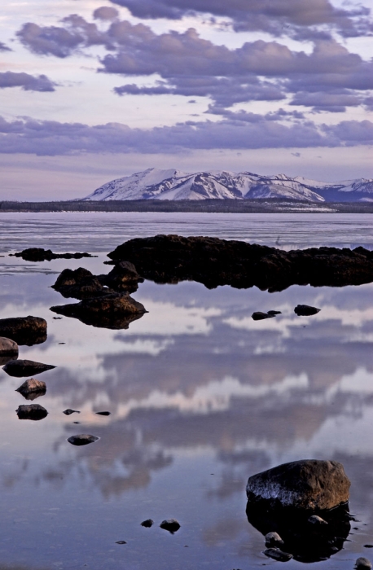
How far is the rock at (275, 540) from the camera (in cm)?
829.7
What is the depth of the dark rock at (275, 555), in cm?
796.1
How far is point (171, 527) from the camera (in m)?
8.375
